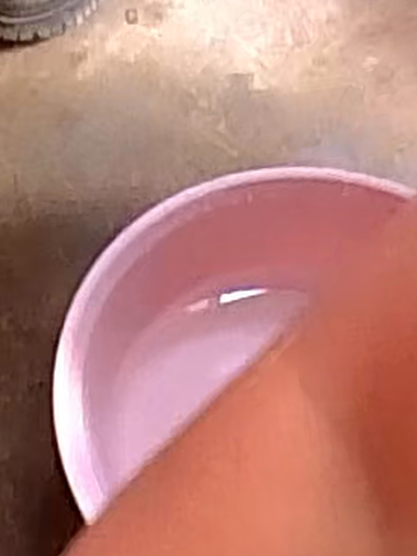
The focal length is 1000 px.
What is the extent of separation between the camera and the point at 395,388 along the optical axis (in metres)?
0.30

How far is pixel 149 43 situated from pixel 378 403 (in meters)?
0.75

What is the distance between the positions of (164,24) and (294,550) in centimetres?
77.2

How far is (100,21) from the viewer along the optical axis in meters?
0.99

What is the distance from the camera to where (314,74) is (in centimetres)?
99.5

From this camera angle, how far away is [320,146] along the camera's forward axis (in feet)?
3.08

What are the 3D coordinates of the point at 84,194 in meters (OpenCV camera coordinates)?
(-0.114, -0.076, 0.908)

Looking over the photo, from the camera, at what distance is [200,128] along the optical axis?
3.115ft

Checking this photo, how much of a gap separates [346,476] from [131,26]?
76.3 cm

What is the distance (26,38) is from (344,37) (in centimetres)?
32.3

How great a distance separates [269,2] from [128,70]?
0.17m

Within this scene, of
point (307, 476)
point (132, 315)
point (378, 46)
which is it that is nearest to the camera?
point (307, 476)

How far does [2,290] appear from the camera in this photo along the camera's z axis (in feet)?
2.77

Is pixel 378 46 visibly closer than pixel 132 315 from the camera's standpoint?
No

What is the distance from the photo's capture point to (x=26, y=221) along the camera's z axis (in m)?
0.89

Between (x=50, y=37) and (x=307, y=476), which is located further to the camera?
(x=50, y=37)

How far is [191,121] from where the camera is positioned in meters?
0.95

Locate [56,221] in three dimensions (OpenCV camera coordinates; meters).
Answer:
(-0.136, -0.050, 0.892)

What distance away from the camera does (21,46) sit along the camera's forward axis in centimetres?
96.5

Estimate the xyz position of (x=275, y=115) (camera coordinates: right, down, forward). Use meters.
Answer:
(0.064, -0.156, 0.961)

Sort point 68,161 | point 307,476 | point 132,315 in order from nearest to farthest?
point 307,476, point 132,315, point 68,161

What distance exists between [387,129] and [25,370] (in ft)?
1.35

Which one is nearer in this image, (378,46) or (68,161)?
(68,161)
